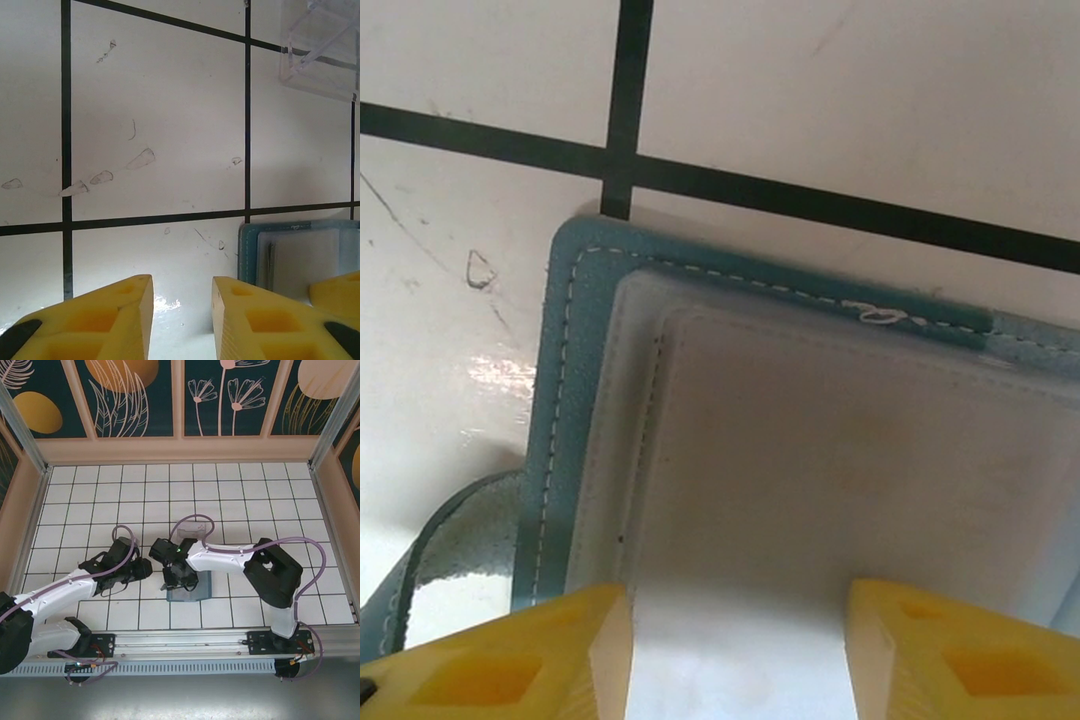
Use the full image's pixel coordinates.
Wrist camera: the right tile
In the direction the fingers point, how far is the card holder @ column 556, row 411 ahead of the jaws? 0.9 cm
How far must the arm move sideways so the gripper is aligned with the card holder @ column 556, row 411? 2.6 cm to the left
